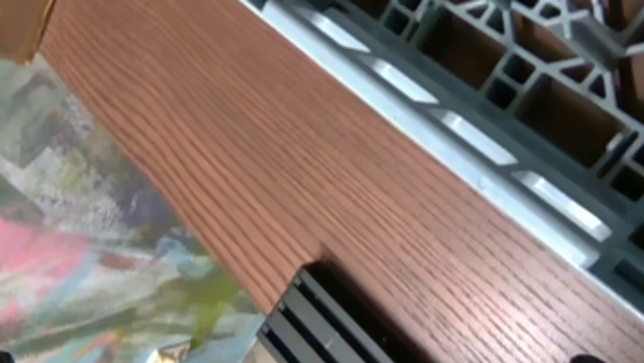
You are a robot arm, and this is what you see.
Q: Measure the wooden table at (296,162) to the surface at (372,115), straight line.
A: It's about 6.0 centimetres.
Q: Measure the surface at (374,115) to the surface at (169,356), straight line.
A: It's about 100.4 centimetres.
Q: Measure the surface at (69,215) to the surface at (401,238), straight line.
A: It's about 53.9 centimetres.
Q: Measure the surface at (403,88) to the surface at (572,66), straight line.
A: It's about 8.4 centimetres.
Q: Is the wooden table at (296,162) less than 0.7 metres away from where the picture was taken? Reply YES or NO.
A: YES.
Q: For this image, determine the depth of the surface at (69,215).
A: Somewhere near 72.8 centimetres.
